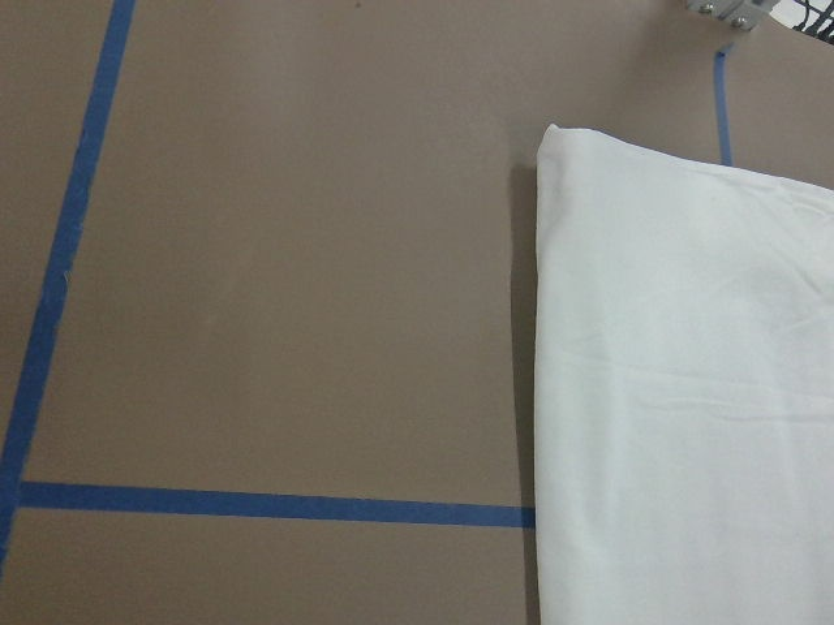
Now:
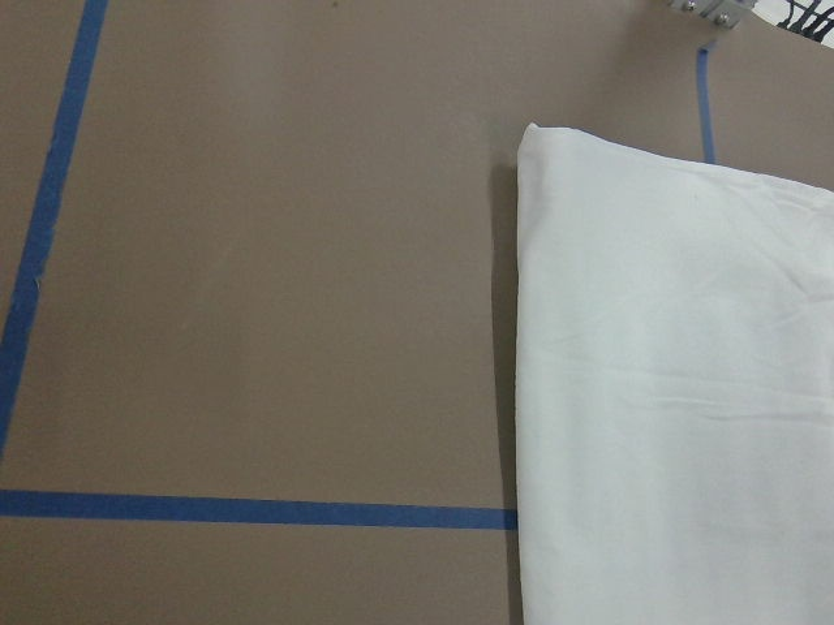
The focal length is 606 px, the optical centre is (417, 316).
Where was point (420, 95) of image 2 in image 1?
[441, 95]
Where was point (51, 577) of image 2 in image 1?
[78, 568]
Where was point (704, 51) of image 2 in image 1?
[721, 54]
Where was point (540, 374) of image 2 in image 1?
[558, 373]
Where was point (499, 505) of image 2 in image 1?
[517, 504]
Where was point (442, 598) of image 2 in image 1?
[461, 594]
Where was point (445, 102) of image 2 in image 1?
[465, 102]
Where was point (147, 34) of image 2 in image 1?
[173, 32]
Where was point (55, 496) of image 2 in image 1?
[82, 489]
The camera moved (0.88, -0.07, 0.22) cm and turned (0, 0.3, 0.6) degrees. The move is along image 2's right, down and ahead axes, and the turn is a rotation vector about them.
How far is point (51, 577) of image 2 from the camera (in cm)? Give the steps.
In image 1: (78, 568)
Lens distortion: small
Without the rotation = (78, 568) rotated by (0, -0.3, -0.6) degrees = (76, 572)
Shift in x = 76 - 51 = 25 px
Pixels from centre = 76 - 417 = -341 px
Depth = (focal length * move right - pixels from centre * move ahead) / shift = (606 * 0.88 - (-341) * 0.22) / 25 = (533.28 - (-75.02)) / 25 = 608.3 / 25 = 24.3 cm
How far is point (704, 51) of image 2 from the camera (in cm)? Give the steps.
In image 1: (721, 54)
Lens distortion: small
Without the rotation = (721, 54) rotated by (0, -0.3, -0.6) degrees = (714, 52)
Shift in x = 714 - 704 = 10 px
Pixels from centre = 714 - 417 = 297 px
Depth = (focal length * move right - pixels from centre * move ahead) / shift = (606 * 0.88 - 297 * 0.22) / 10 = (533.28 - 65.34) / 10 = 467.94 / 10 = 46.8 cm
